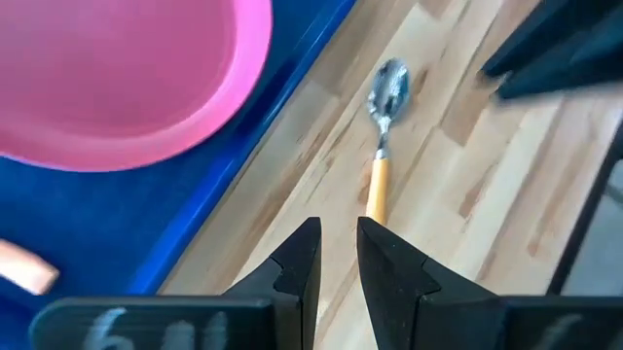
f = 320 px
To be level with the orange-tan handle at column 377, row 195, the gripper must still advance 0.19 m.
